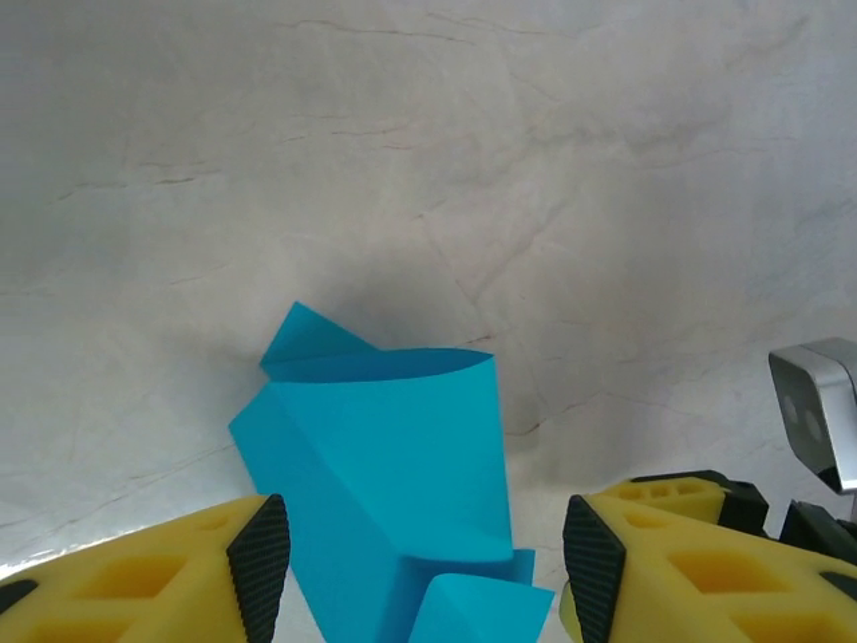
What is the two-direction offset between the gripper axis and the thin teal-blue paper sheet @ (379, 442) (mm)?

Move the gripper 13 mm to the left and 31 mm down.

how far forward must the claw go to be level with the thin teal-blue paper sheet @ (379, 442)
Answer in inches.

Around 2.4 in to go.

